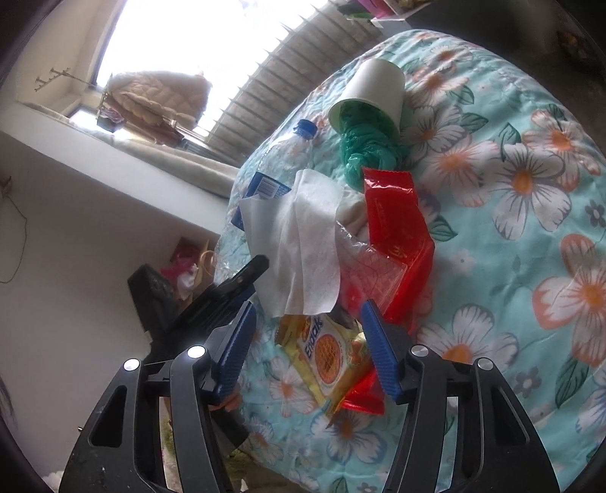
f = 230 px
### What's the distance to the paper cup located at (373, 91) from the camera position? Reply in plain English.
I'd estimate 17.6cm.

### What's the distance from my viewpoint to the yellow snack bag located at (322, 353)? Reply in plain English.
It's roughly 19.6cm from the lens.

### Could you estimate how far the spot at (392, 305) is from the camera? Reply in plain English.
About 14.7cm from the camera.

### how far between the paper cup located at (373, 91) and the yellow snack bag located at (322, 353)
Reply in plain English.
approx 24.6cm

